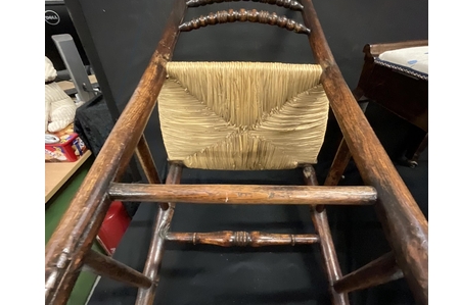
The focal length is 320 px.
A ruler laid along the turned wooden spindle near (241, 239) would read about 32.5 cm.
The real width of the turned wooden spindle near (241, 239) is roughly 3.1 cm.
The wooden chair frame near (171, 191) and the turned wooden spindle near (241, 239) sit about 32.0 cm from each other.
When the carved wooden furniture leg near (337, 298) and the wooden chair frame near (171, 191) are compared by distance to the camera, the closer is the wooden chair frame.
